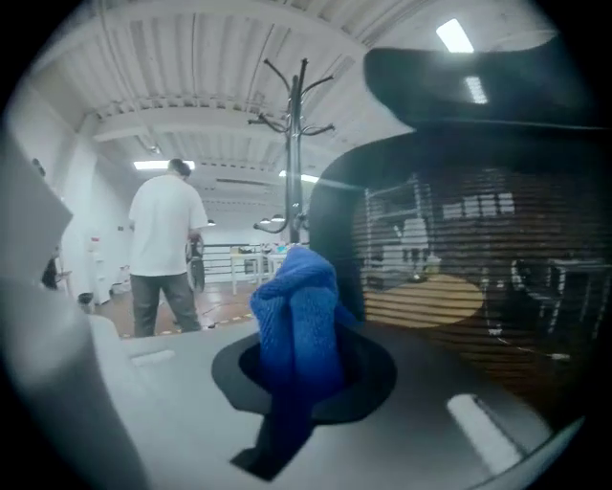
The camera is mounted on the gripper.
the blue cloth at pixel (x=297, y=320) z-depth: 2.8 inches
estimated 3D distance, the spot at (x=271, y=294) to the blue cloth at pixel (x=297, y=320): 0.8 inches
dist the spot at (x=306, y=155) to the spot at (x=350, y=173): 125.9 inches
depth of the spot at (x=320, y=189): 5.9 inches
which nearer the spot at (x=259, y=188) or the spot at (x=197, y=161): The spot at (x=197, y=161)
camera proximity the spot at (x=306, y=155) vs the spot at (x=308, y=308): The spot at (x=308, y=308)
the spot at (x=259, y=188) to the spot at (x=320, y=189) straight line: 174.8 inches
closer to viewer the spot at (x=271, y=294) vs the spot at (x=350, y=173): The spot at (x=271, y=294)
